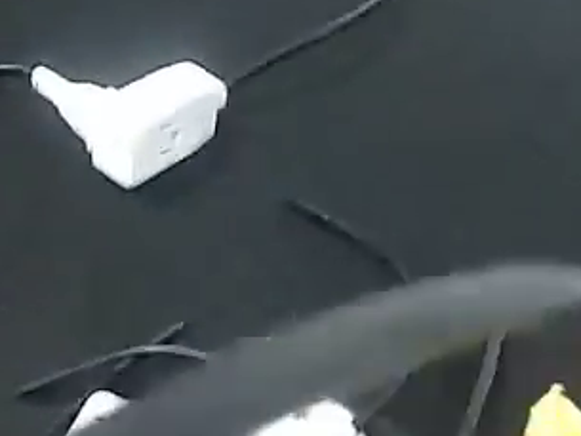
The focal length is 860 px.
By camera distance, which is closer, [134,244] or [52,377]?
[52,377]

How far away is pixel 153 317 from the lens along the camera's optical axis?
0.29m

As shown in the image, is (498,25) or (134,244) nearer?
(134,244)

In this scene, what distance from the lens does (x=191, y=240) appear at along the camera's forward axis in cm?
30.9

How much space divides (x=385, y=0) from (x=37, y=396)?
25.0 centimetres

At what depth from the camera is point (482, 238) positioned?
33.3cm

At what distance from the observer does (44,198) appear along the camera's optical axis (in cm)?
31.0

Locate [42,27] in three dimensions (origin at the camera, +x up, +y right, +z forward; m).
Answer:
(0.080, -0.104, 0.365)

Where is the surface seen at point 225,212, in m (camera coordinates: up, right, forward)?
(0.002, -0.024, 0.320)

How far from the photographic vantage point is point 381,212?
1.092 feet

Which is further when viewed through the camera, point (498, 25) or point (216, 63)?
point (498, 25)

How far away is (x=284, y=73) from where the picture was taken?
1.222 feet

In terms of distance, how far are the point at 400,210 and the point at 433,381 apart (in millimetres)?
74

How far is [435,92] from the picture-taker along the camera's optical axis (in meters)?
0.38

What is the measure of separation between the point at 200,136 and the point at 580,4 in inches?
8.48

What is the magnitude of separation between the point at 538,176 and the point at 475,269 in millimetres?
60

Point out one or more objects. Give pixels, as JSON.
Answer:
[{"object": "black cable", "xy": [286, 360]}]

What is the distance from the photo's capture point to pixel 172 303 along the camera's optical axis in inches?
11.48
